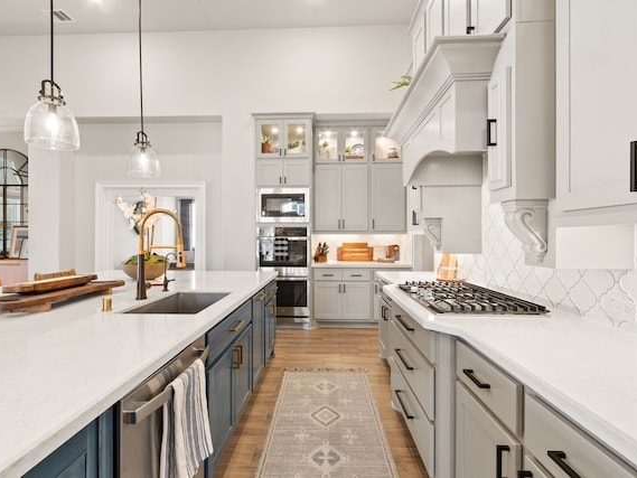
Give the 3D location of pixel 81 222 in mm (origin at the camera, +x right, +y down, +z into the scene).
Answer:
(-3425, -243, 5497)

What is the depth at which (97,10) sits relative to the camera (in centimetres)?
459

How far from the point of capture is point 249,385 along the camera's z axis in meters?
2.51

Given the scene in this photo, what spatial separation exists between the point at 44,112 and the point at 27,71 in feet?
14.2

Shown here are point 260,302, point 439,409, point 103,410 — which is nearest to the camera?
point 103,410

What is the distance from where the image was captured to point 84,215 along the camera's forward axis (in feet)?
18.0

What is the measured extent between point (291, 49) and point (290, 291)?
3182 millimetres

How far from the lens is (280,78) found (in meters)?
5.10

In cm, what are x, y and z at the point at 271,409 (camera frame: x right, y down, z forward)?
(-33, 120, 271)

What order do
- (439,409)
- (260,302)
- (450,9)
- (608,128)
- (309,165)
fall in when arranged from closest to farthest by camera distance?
(608,128), (439,409), (450,9), (260,302), (309,165)

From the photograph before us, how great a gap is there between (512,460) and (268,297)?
238cm

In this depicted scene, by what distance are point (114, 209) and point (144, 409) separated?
519cm

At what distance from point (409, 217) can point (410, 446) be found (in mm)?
2507

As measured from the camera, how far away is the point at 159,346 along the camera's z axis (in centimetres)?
122

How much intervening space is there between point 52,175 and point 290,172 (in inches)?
129

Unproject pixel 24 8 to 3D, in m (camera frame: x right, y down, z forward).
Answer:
(-3.50, -2.74, 4.51)

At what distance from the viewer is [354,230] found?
5202 mm

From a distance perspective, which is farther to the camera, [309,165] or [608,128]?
[309,165]

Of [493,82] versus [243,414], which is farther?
[243,414]

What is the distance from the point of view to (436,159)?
99.7 inches

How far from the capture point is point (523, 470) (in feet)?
3.62

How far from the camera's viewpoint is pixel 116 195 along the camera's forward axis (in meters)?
5.48

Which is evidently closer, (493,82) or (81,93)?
(493,82)
